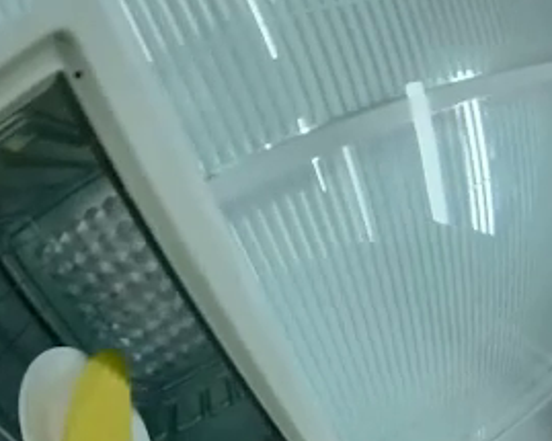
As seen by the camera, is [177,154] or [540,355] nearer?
[177,154]

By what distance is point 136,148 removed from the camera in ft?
0.359

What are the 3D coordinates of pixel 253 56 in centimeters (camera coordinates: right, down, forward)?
(-2.6, -20.0, 37.4)

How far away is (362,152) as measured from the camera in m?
0.441

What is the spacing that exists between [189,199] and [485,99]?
0.570 m

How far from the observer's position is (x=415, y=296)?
523mm

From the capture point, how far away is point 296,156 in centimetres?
41.1

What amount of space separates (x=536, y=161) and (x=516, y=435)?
1.043 metres

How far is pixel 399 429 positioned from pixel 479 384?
0.258m

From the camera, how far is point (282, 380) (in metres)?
0.142

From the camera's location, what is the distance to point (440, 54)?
1.450ft

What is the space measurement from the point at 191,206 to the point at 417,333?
0.566 metres

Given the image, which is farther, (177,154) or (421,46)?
(421,46)

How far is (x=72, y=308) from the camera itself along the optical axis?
328 mm

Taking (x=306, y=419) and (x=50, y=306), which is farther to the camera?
(x=50, y=306)

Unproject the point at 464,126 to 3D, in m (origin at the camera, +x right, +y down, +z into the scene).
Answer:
(0.307, -0.169, 0.483)

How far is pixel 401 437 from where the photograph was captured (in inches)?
23.62
